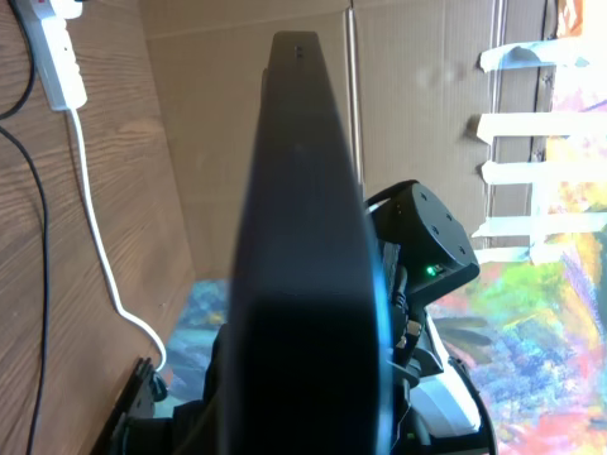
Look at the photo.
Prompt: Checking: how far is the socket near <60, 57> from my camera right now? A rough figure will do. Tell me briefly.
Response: It's roughly 47 centimeters from the lens.

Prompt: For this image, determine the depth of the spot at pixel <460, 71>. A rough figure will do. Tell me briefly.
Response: Roughly 92 centimeters.

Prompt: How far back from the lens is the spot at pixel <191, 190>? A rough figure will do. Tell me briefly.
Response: Depth: 98 centimeters.

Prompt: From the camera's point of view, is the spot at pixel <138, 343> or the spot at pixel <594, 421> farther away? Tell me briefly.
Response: I'd go with the spot at pixel <594, 421>.

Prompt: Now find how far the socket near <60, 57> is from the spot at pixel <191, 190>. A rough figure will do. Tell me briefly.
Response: About 53 centimeters.

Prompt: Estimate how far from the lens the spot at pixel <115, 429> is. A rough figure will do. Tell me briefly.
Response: Close to 54 centimeters.

